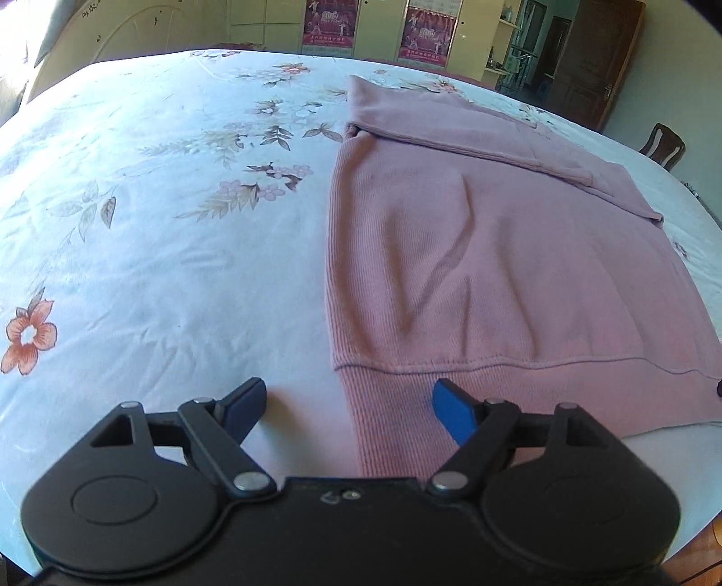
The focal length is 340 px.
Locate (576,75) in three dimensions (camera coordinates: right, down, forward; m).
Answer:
(2.268, -2.338, 2.205)

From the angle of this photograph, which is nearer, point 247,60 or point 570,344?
point 570,344

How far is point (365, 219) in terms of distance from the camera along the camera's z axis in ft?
0.765

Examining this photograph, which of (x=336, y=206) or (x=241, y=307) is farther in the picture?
(x=336, y=206)

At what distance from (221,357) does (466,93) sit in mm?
654

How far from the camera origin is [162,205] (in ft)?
0.719

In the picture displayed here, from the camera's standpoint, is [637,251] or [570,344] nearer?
[570,344]

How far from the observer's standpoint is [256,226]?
21.6 cm

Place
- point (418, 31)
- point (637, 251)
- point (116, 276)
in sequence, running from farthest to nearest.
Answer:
point (418, 31) > point (637, 251) > point (116, 276)

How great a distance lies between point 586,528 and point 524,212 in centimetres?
29.2

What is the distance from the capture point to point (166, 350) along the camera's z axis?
15.1cm

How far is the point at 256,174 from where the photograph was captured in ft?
0.847

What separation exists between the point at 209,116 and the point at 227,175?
0.160 m

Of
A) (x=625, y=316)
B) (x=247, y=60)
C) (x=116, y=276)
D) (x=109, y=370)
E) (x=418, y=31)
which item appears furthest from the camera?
(x=418, y=31)

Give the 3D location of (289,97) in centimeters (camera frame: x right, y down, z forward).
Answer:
(-8.8, -29.0, 39.6)

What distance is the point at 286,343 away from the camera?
0.541 ft

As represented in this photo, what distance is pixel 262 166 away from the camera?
0.877 feet

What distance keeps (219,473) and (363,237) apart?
7.13 inches

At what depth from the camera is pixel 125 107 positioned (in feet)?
1.122

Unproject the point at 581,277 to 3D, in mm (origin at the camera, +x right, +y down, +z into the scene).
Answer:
(187, -23, 228)

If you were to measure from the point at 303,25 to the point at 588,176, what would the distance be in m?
2.534

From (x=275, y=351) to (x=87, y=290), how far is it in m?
0.133

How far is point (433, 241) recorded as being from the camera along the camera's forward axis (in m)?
0.228
